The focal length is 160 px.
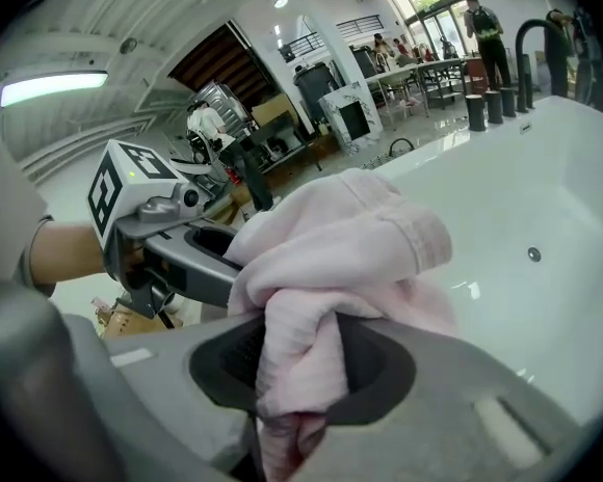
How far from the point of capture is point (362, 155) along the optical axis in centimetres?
165.6

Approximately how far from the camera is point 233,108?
186.2 centimetres

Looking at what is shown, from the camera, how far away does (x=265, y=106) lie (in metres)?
1.705

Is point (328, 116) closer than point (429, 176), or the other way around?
point (429, 176)

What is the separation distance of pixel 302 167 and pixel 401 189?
2373 millimetres

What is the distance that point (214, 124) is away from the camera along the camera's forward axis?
124.8cm

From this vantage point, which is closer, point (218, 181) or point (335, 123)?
point (335, 123)

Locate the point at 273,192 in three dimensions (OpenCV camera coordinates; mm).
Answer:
(-422, -735, 2303)

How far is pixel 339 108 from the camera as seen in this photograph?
4.679ft

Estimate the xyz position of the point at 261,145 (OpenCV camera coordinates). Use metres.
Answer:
(-0.569, -1.333, 1.956)

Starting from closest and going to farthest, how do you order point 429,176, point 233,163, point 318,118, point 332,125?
point 429,176
point 233,163
point 332,125
point 318,118

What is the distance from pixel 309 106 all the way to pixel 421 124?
166.5 centimetres

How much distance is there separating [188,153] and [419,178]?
15.388ft

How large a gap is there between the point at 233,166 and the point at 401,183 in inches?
68.54

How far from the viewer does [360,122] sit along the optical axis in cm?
152.6

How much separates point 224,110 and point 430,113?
127.51 inches

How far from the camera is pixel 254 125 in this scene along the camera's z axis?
1.841 metres

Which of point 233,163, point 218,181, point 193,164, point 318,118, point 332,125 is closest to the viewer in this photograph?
point 193,164

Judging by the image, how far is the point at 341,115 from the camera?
148.3 centimetres

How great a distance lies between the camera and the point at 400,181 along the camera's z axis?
0.264 m

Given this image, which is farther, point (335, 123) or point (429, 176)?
point (335, 123)

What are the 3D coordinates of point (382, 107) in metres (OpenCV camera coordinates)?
(1.292, -2.127, 1.851)

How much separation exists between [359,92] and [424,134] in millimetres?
897
